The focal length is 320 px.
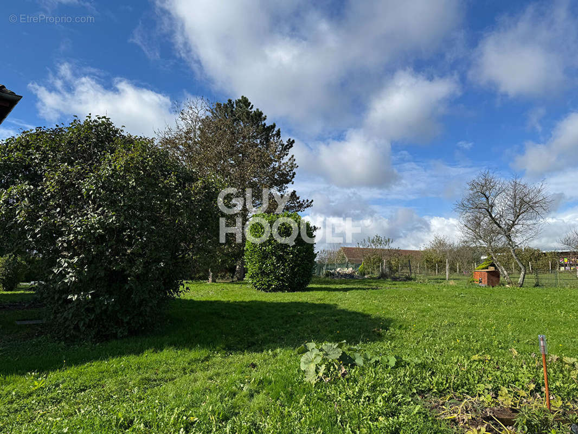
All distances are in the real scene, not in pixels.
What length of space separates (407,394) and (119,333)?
190 inches

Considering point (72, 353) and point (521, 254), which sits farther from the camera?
point (521, 254)

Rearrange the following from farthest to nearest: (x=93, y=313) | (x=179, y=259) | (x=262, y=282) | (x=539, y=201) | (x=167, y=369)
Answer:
(x=539, y=201) → (x=262, y=282) → (x=179, y=259) → (x=93, y=313) → (x=167, y=369)

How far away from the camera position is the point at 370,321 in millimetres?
7129

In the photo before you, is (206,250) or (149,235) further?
(206,250)

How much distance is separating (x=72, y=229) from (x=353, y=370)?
484cm

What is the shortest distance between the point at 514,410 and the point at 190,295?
1022 centimetres

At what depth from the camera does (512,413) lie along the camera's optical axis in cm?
278

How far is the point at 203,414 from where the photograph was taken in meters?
3.10

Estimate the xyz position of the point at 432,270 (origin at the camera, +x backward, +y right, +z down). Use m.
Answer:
(-34.47, 15.50, 5.81)

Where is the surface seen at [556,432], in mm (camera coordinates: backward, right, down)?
(-2463, 2054, 1654)

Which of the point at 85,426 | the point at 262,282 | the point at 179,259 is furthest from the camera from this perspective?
the point at 262,282

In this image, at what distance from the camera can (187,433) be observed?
283 cm

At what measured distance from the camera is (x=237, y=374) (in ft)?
13.7

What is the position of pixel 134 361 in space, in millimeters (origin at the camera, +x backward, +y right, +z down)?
(-4605, -2226, 2078)

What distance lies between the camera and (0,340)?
5.62 metres

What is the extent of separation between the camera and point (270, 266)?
44.9ft

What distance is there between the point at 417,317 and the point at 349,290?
19.2 feet

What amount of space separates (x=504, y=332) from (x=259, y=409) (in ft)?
17.7

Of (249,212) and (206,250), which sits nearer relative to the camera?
(206,250)

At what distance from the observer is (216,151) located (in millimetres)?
19906

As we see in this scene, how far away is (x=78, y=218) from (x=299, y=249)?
9664 millimetres

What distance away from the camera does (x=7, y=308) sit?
8305 millimetres
